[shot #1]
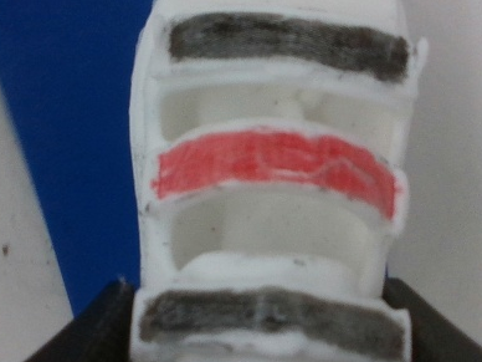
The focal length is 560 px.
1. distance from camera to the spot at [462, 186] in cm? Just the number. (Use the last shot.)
18.5
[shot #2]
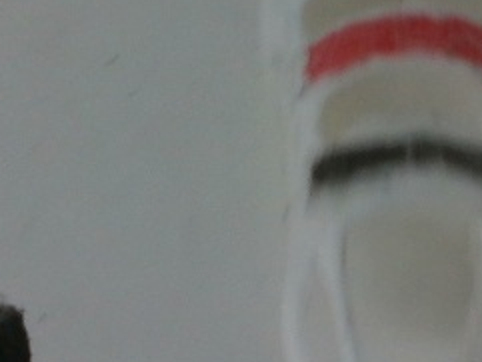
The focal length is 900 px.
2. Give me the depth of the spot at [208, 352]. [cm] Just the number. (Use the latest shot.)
20.9
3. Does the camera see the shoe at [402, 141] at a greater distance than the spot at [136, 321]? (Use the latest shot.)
No.
